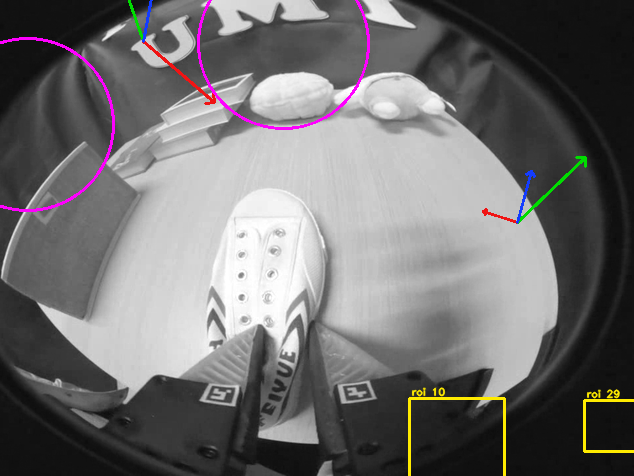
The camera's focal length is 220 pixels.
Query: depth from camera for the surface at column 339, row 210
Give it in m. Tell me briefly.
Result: Approximately 0.240 metres.
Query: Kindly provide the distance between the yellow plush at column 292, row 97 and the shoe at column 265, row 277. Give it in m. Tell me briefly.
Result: Estimated: 0.360 metres.
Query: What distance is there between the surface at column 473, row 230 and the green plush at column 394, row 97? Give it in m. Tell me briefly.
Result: Roughly 0.269 metres in a straight line.
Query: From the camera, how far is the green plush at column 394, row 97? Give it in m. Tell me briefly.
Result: 0.273 metres from the camera.
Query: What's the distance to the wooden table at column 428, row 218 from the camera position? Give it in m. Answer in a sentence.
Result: It's about 0.222 metres away.
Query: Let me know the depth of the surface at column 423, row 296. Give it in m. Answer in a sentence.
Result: It's about 0.176 metres away.
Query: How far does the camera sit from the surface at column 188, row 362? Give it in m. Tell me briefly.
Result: Roughly 0.154 metres from the viewpoint.
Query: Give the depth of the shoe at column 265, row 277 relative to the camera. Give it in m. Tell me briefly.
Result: Estimated at 0.156 metres.
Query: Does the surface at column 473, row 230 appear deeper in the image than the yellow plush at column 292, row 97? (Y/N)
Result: N
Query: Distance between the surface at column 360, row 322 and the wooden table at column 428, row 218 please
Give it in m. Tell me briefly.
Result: ~0.148 metres
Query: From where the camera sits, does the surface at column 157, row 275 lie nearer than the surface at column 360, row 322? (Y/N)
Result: N
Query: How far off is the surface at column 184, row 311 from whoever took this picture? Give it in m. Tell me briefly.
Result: Close to 0.186 metres.
